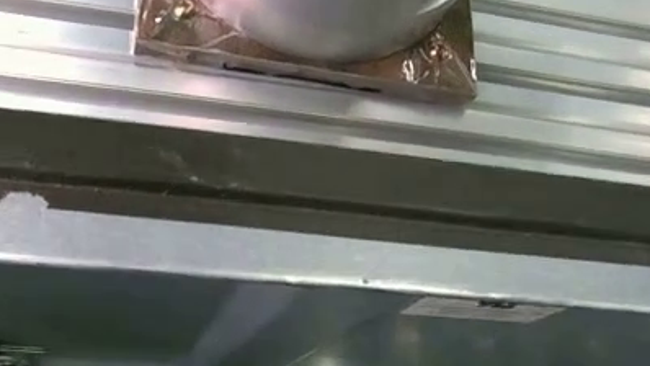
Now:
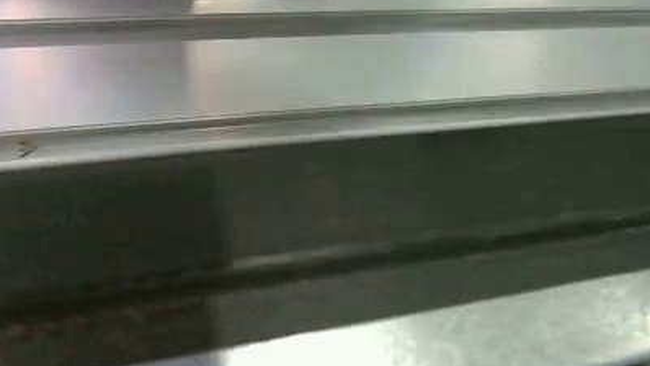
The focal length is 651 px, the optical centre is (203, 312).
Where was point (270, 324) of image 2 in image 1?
[420, 236]
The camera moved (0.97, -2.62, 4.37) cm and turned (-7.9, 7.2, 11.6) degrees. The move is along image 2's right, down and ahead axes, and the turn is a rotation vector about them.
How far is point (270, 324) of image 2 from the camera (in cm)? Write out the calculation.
Match in image 1: (420, 236)
Lens distortion: small
Without the rotation = (420, 236) rotated by (7.9, -7.2, -11.6) degrees = (309, 113)
Parallax in y = 113 − 324 = -211 px
Pixels from centre = 113 − 312 = -199 px
Depth = (focal length × move down − pixels from centre × move ahead) / parallax = (651 × (-2.62) − (-199) × 4.37) / (-211) = (-1705.62 − (-869.63)) / (-211) = -835.99 / (-211) = 4.0 cm
